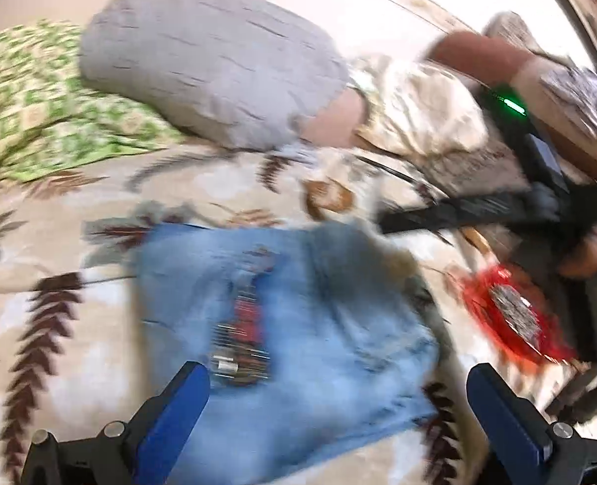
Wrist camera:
Query: Quick one: depth of the spot at pixel 148,406, in inches? Use a full sentence.
Result: The scene depth at the spot at pixel 148,406 is 2.9 inches.
Query: At which pixel can you see the folded pants, and how far away, in inches?
Result: 288,333, 7.4 inches
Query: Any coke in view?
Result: No.
Query: Where along the depth axis is the spot at pixel 197,89, counting from the camera, in inches? Use a full sentence.
Result: The image puts the spot at pixel 197,89 at a depth of 18.6 inches.
